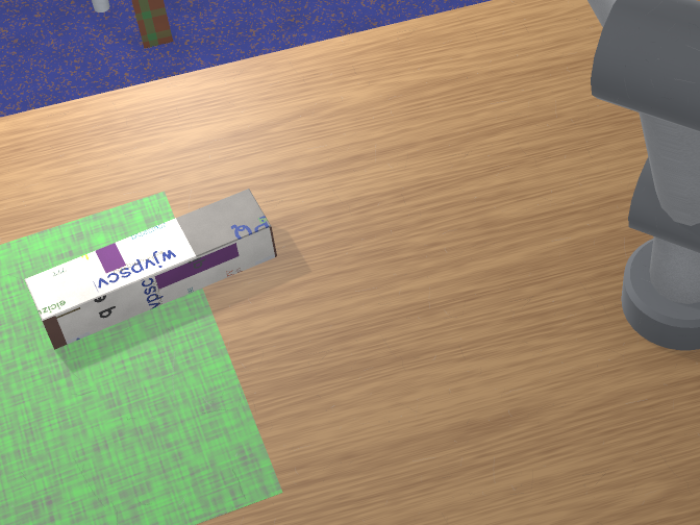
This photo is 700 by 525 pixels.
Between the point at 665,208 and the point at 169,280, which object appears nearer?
the point at 665,208

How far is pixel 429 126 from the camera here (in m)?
1.179

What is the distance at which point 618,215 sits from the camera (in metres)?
1.105

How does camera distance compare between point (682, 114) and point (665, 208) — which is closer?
point (682, 114)

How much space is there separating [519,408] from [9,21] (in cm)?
179.7

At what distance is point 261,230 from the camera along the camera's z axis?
1.077 meters

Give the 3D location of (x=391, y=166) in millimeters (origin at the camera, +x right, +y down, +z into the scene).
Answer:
(33, -77, 1156)

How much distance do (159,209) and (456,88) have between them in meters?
0.266

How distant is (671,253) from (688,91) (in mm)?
258

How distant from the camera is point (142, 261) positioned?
41.96 inches

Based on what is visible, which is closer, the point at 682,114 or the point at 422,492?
the point at 682,114

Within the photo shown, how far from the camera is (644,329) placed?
1.021 meters

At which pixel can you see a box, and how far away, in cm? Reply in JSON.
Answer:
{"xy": [151, 268], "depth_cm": 106.1}

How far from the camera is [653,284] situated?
3.333 feet

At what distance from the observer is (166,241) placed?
1.076 m

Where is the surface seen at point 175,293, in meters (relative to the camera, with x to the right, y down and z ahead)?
(-0.130, 0.023, 1.084)

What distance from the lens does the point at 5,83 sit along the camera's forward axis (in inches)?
97.13

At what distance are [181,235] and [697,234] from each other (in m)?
0.377
